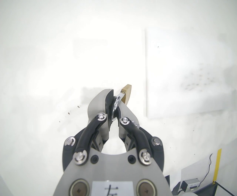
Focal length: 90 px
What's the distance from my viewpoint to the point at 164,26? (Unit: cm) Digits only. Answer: 18.6
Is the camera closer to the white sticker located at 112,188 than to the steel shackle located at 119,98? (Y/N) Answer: Y
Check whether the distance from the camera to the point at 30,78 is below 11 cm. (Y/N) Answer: N
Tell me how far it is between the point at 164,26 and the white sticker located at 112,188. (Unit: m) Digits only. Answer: 0.274
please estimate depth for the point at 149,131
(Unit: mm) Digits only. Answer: 214
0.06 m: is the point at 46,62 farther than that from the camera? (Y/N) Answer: Y
